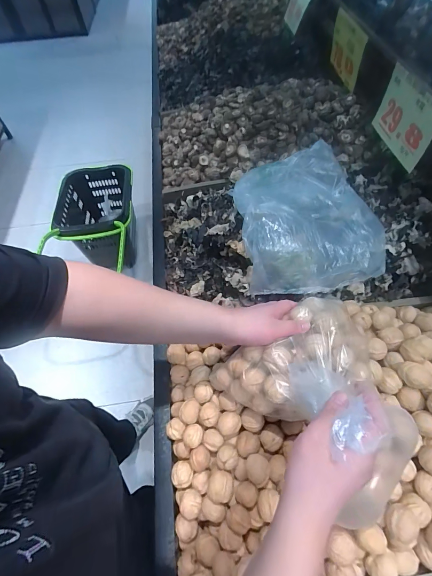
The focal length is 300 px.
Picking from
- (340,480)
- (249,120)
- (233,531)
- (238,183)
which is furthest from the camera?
(249,120)

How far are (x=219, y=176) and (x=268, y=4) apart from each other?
1165 mm

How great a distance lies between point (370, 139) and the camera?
32.61 inches

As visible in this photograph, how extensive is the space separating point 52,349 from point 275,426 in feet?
4.575

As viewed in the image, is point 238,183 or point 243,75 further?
point 243,75

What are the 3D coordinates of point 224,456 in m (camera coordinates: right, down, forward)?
(0.014, 0.255, 0.479)

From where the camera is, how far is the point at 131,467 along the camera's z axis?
129.4 cm

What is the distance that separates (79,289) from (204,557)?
1.415ft

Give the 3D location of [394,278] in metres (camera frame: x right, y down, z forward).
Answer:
(0.384, -0.023, 0.636)

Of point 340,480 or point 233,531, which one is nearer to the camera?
point 340,480

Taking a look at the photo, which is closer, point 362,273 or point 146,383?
point 362,273

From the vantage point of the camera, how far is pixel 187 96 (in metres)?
1.042

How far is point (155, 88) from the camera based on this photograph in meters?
1.201

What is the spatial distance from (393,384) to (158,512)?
404 millimetres

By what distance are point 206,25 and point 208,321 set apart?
1.483 m

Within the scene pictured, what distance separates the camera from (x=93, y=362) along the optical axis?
153.8cm

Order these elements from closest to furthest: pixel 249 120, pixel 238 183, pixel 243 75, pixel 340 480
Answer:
pixel 340 480 → pixel 238 183 → pixel 249 120 → pixel 243 75

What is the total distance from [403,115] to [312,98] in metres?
0.265

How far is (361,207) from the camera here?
1.902 ft

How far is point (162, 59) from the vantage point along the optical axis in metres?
1.322

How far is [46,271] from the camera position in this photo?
1.125 feet

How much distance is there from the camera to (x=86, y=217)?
1.836 meters

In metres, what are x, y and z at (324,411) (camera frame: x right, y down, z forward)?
(0.118, 0.131, 0.331)
